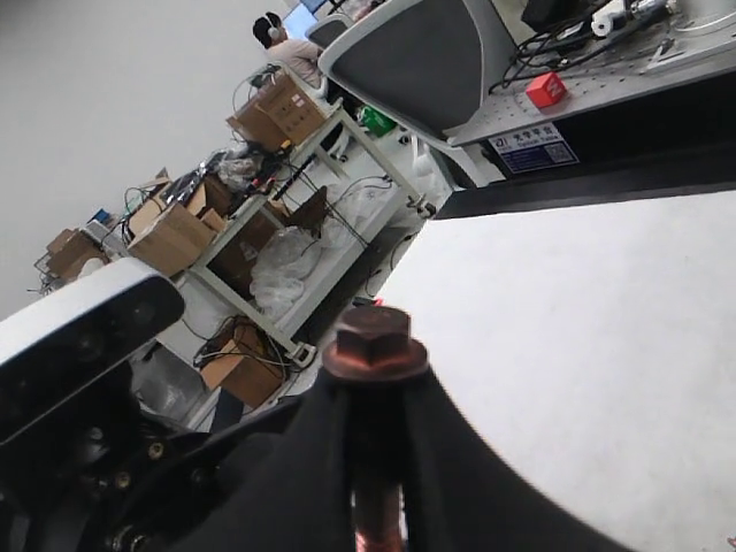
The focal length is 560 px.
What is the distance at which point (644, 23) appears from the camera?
2.449ft

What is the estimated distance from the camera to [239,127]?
2.886m

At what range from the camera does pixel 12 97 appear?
3.649m

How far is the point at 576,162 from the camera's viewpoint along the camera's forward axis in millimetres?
784

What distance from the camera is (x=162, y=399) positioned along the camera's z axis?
127.81 inches

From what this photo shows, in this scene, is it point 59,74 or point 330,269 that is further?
point 59,74

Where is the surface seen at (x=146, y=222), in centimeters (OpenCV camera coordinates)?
(-114.1, -14.8, 287.2)

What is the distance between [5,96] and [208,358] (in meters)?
2.332

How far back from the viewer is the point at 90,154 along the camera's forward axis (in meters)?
3.844

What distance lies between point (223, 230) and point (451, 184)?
136.4 centimetres

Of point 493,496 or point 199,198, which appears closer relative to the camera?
point 493,496

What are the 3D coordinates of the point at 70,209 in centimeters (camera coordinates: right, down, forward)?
(-202.3, -28.2, 382.4)

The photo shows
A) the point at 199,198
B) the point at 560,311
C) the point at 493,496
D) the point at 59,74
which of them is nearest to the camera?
the point at 493,496

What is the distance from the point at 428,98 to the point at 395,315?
134.2 cm

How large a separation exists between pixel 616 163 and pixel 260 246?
2669mm

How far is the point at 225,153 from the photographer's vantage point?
2.873 m

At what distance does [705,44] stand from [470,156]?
0.390 meters

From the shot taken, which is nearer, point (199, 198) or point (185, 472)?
point (185, 472)

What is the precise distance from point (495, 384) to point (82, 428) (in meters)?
0.380

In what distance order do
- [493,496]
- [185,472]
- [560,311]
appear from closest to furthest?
[493,496], [185,472], [560,311]

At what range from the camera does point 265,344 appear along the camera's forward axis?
2759mm

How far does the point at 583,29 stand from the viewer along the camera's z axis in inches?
33.01

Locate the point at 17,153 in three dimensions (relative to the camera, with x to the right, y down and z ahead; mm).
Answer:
(-2289, -635, 3683)
